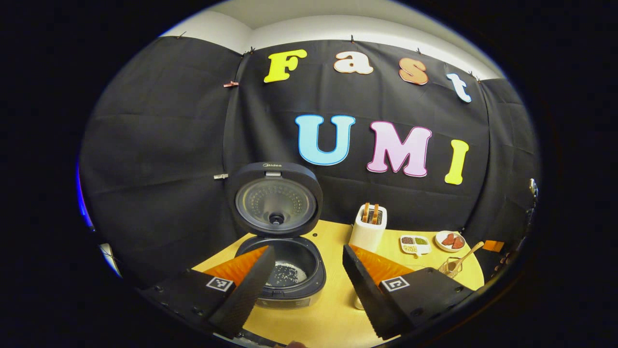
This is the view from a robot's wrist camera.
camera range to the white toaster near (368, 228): 506 mm
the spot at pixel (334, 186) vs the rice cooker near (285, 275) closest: The rice cooker near (285, 275)
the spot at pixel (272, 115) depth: 896 mm
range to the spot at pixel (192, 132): 677 mm
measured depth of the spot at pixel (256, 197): 346 mm
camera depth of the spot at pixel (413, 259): 439 mm
